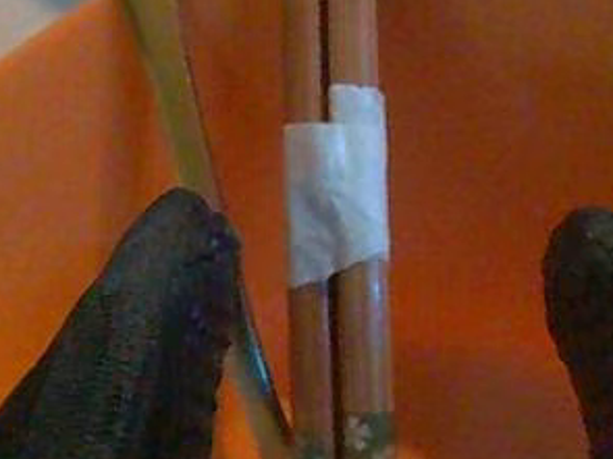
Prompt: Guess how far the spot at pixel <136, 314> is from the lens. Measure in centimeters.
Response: ~7.8 cm

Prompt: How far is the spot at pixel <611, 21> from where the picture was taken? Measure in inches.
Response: ~3.9 in

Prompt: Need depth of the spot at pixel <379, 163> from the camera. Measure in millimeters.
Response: ~108 mm

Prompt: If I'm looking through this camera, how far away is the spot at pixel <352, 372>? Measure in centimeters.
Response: ~10.1 cm

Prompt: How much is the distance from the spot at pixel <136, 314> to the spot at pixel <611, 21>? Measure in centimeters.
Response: ~6.6 cm

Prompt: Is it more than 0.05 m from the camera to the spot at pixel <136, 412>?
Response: yes

